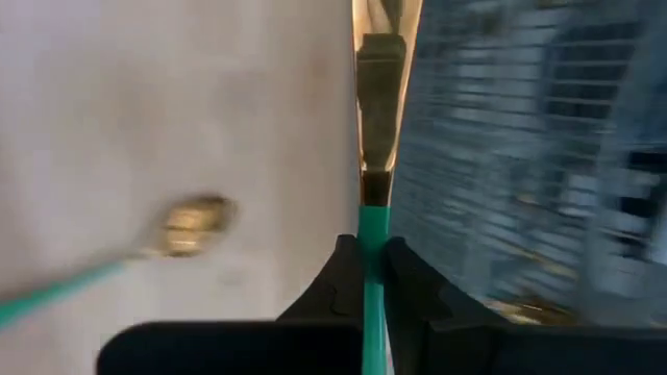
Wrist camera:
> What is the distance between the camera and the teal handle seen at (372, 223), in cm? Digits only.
9.1
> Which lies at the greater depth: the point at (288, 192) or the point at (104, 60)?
point at (288, 192)
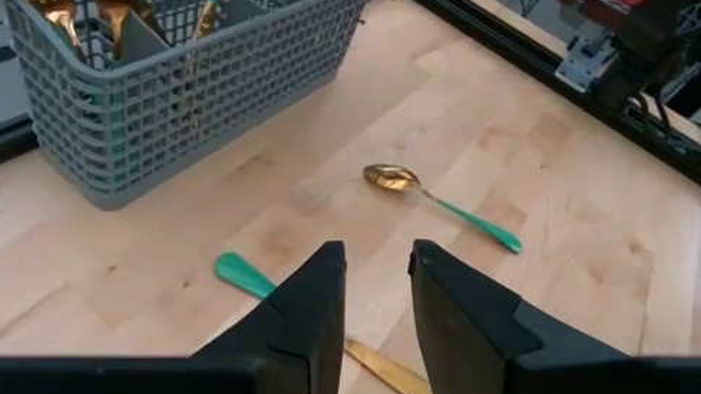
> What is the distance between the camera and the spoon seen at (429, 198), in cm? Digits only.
45.5
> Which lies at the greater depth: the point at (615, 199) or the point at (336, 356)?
point at (615, 199)
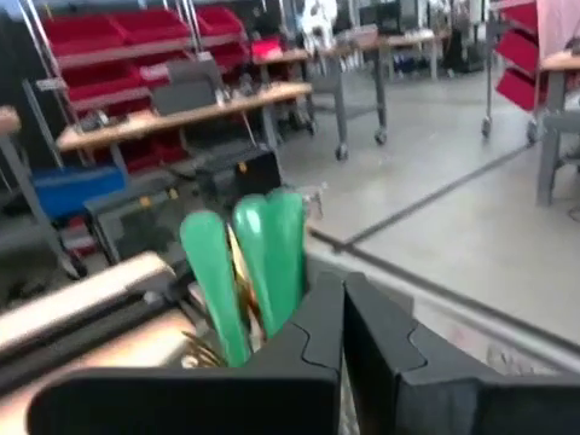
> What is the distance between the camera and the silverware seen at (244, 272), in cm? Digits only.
17.8
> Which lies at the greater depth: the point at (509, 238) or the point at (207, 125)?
point at (207, 125)
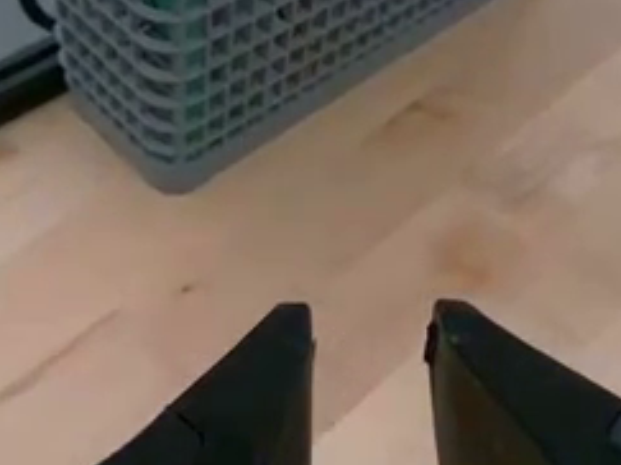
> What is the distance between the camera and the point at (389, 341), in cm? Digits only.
33.6
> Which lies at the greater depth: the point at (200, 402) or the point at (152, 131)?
point at (152, 131)
